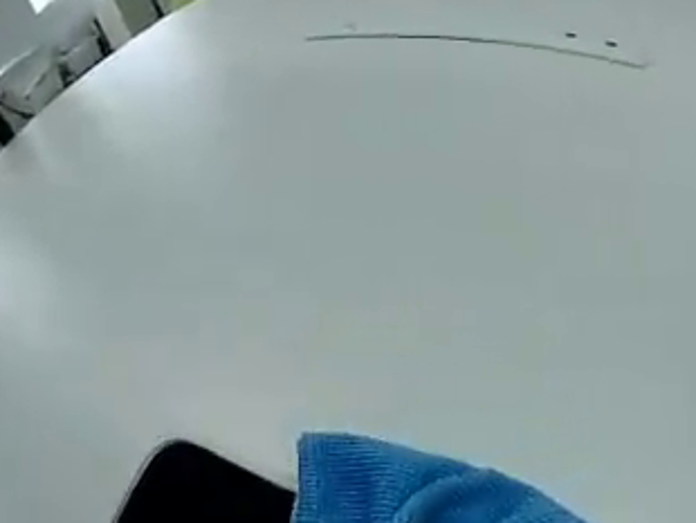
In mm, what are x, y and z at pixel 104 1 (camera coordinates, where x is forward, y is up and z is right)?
(3009, 2189, -1915)

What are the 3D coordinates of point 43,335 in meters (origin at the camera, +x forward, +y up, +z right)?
(0.237, -0.035, -0.182)

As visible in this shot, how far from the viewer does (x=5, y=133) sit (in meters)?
0.725

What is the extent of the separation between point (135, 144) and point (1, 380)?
8.72 inches

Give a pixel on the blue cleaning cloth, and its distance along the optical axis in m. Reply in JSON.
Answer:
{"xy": [434, 517], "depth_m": 0.104}

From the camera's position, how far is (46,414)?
0.196 m

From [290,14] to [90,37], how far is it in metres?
3.801

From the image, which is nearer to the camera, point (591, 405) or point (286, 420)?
point (591, 405)

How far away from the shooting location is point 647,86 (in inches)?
10.77

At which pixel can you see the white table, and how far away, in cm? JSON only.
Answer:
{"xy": [524, 212], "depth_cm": 20.9}

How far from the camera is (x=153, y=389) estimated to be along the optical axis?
18.9 centimetres

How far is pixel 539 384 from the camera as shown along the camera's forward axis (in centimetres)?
15.1

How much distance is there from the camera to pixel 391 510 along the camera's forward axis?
10.9cm

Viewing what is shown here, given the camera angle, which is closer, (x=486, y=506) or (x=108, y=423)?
(x=486, y=506)

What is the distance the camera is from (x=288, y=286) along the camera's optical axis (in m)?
0.209

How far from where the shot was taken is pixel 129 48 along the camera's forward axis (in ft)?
2.317

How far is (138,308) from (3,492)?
12.3 centimetres

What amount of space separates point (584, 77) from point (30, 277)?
41.5 centimetres

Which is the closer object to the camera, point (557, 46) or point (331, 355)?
point (331, 355)
